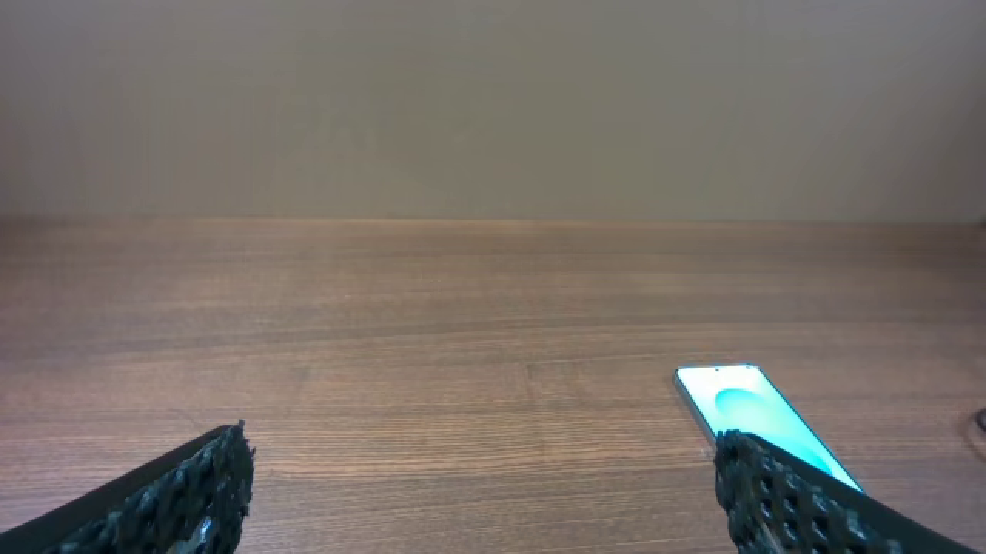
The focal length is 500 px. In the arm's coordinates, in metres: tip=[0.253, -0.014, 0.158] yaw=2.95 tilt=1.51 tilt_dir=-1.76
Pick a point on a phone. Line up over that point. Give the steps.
Phone: at (734, 397)
Where the gripper would land: below the image
Error right in the image ≈ 0.180 m
Error up in the image ≈ 0.205 m
Image right, in the arm's axes = (cos(yaw), sin(yaw)) = (cos(2.95), sin(2.95)) = (-0.982, 0.190)
Image up, in the arm's axes = (-sin(yaw), cos(yaw)) = (-0.190, -0.982)
Move = error right × image right + error up × image up = 0.180 × (-0.982, 0.190) + 0.205 × (-0.190, -0.982) = (-0.216, -0.167) m
Target = tip + move = (0.253, -0.014) + (-0.216, -0.167) = (0.037, -0.181) m
Distance to move = √((-0.216)² + (-0.167)²) = 0.273 m
Lined up before moving (within 0.02 m)? 0.273 ≥ 0.02, so no
